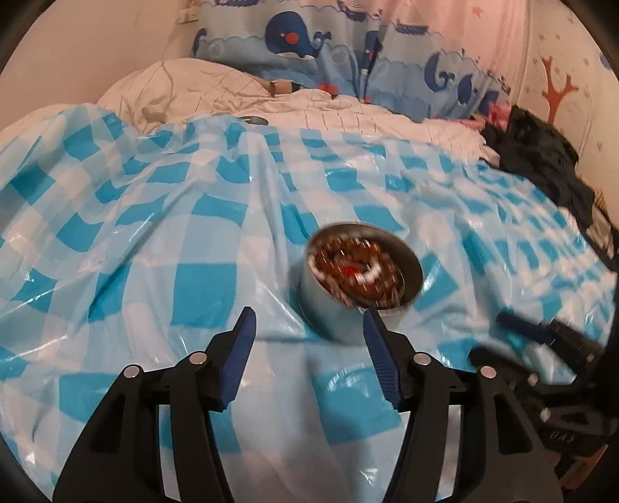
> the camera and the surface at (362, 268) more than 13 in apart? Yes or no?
No
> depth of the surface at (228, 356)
3.1 in
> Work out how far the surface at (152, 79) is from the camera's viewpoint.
18.2 in
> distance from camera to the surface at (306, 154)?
17.7 in
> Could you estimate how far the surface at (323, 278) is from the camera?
7.0 in
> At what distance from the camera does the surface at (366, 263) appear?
7.7 in
